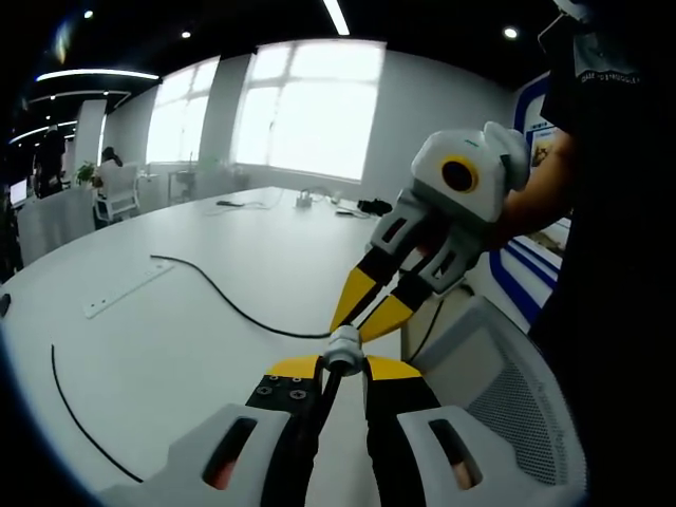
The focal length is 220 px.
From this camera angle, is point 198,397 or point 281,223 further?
point 281,223

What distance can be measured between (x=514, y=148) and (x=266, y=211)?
1143 mm

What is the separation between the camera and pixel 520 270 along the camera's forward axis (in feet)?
4.709

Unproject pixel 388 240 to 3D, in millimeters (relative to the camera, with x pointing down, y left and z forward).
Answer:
(-12, -36, 171)

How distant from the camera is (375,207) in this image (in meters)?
1.609

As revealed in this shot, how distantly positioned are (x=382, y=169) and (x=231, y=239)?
6.133ft

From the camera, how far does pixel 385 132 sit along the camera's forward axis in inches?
80.11

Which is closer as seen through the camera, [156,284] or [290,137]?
[156,284]

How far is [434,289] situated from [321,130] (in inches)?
99.16

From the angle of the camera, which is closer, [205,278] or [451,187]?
[451,187]

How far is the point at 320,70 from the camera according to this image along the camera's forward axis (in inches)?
76.40

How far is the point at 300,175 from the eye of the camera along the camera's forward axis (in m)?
2.410

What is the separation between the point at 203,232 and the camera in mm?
710

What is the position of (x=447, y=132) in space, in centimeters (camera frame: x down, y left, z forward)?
(-8.4, -7.2, 12.4)

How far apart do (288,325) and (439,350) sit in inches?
10.57

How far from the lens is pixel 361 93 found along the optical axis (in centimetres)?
195.7

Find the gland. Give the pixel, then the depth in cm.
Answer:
(342, 350), 10.9 cm

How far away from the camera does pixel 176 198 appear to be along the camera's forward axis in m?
2.568
